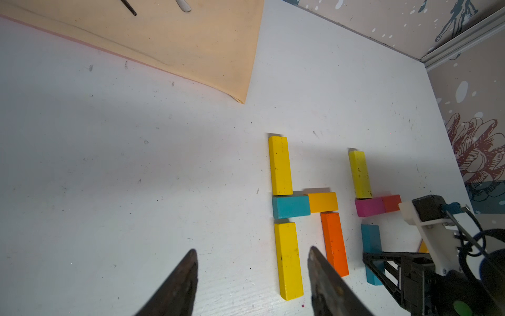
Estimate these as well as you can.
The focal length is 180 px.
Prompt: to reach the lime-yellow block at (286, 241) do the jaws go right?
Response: Yes.

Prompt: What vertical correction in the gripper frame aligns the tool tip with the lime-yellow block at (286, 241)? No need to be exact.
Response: Shift 13 centimetres down.

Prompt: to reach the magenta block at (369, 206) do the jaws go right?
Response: Yes.

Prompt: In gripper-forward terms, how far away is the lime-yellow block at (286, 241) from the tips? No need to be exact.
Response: Around 11 centimetres to go.

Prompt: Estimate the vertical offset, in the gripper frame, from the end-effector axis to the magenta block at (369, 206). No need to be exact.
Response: Go 15 centimetres down.

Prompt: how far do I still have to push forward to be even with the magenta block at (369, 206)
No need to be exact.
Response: 20 centimetres or so.

